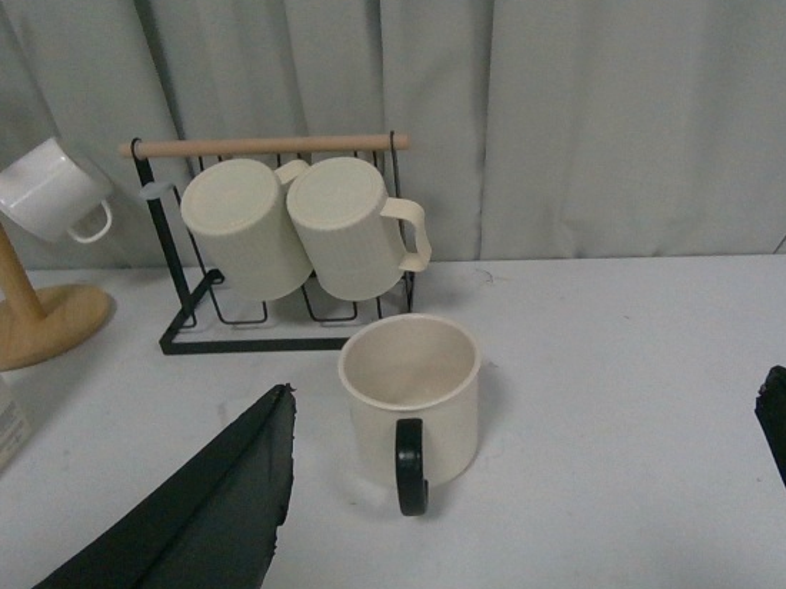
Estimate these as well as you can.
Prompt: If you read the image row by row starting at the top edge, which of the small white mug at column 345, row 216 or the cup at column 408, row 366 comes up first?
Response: The small white mug.

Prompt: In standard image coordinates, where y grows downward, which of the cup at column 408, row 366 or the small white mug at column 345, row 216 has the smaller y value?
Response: The small white mug.

